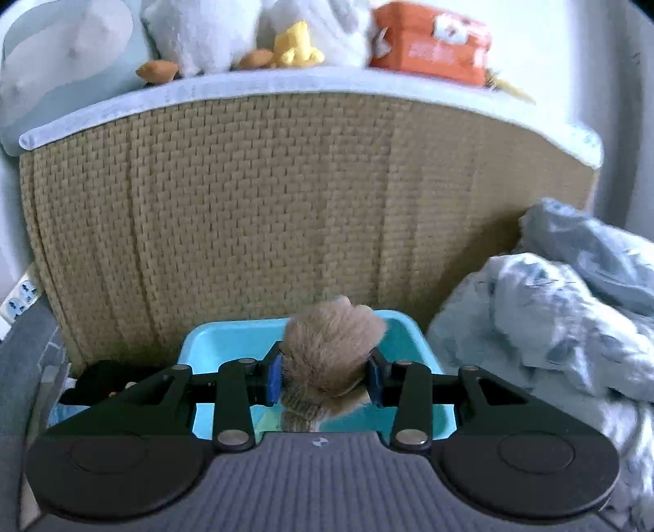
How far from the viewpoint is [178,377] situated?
8.9 cm

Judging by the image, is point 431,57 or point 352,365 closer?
point 352,365

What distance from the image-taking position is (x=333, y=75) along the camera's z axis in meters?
0.32

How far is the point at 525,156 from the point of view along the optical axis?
17.00 inches

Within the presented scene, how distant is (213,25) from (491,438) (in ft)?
1.59

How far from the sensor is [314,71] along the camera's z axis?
12.52 inches

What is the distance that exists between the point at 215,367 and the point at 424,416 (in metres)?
0.32

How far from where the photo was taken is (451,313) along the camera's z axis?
15.55 inches

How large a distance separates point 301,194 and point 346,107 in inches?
5.02

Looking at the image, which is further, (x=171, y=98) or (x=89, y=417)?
(x=171, y=98)

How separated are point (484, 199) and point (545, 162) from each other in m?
0.19

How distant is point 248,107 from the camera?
314 mm

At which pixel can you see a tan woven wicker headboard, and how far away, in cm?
(286,197), 37.6 cm

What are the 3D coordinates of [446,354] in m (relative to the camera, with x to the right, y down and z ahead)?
(0.178, 0.116, 0.404)

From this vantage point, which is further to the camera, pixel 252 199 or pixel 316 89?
pixel 252 199

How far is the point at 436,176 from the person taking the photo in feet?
1.35

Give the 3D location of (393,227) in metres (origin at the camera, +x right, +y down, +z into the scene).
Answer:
(0.101, -0.066, 0.425)

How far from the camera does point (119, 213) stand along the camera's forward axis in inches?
12.77
